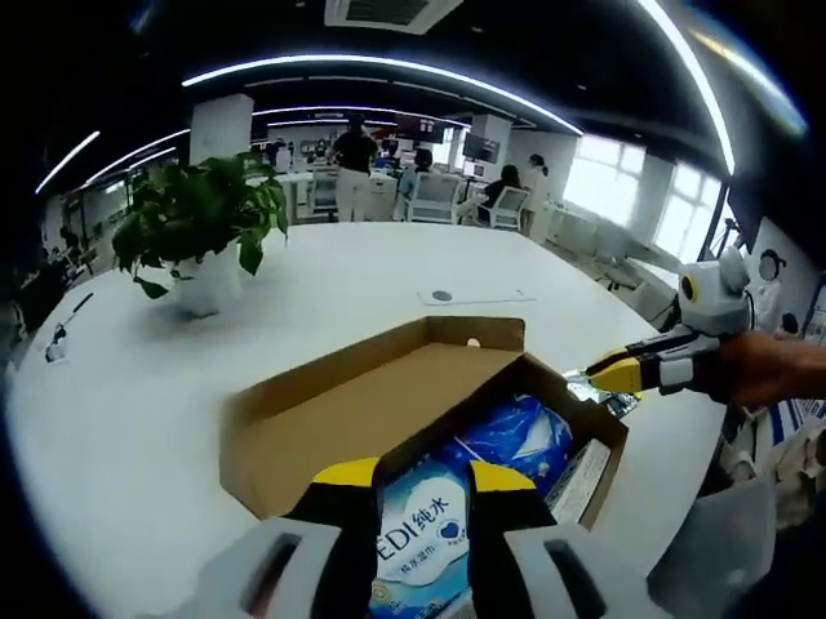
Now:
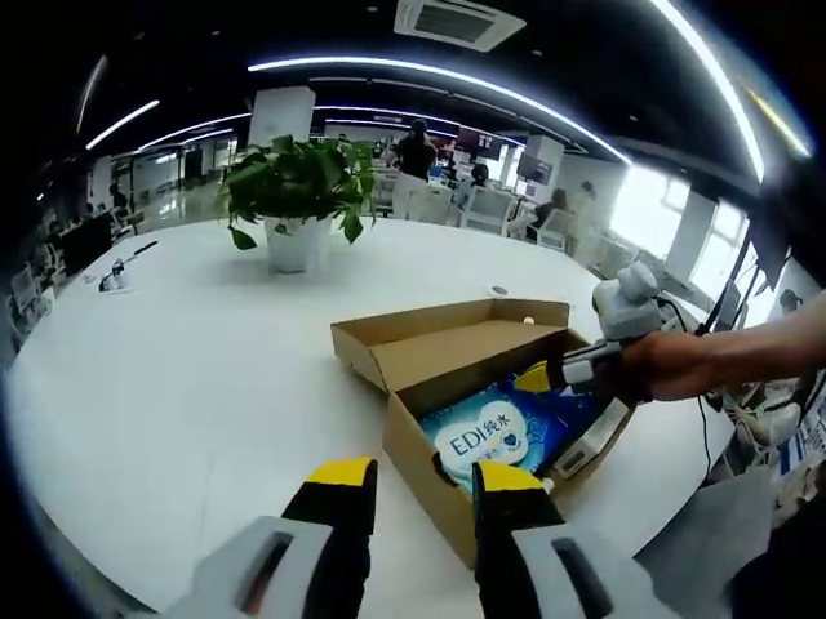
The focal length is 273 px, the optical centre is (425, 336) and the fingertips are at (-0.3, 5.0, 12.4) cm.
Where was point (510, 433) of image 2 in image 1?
[450, 522]
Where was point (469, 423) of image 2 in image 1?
[394, 517]
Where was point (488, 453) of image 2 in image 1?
[421, 552]
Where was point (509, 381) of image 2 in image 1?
[447, 447]
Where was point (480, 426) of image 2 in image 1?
[408, 519]
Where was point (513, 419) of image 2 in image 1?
[453, 502]
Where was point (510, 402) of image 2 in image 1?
[450, 477]
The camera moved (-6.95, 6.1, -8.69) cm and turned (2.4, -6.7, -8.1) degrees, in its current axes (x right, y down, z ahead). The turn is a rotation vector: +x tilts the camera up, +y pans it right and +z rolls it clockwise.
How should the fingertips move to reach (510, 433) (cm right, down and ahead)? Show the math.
Match in image 1: (450, 522)
Lens distortion: too large to triangulate
Estimated depth ≈ 26.5 cm
Right of the camera ≈ 8.9 cm
Down from the camera ≈ 10.2 cm
Offset = (right, down, depth) − fingertips = (8.9, 10.2, 26.5) − (-0.3, 5.0, 12.4) = (9.2, 5.2, 14.1) cm
Between the fingers? no
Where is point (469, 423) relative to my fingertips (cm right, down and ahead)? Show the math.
Match in image 1: (394, 517)
Lens distortion: too large to triangulate
Estimated depth ≈ 26.7 cm
Right of the camera ≈ 4.4 cm
Down from the camera ≈ 8.9 cm
Offset = (right, down, depth) − fingertips = (4.4, 8.9, 26.7) − (-0.3, 5.0, 12.4) = (4.7, 3.9, 14.3) cm
Between the fingers? no
